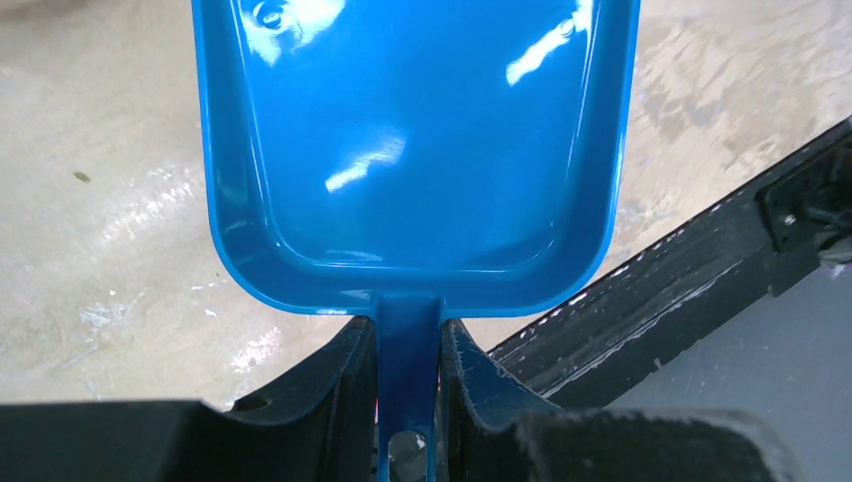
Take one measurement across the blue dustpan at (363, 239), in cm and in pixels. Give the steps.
True span ≈ 11.2 cm
Opposite edges: (214, 239), (608, 239)
Span in the image = 608 − 214 = 394 px
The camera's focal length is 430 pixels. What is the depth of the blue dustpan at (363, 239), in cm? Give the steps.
Distance from the camera = focal length × true span / span in the image = 430 × 11.2 / 394 = 12.2 cm
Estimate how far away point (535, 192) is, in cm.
13.6
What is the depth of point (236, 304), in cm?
29.6
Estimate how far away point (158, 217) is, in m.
0.272
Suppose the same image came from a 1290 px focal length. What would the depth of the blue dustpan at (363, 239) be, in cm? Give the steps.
Distance from the camera = focal length × true span / span in the image = 1290 × 11.2 / 394 = 36.7 cm
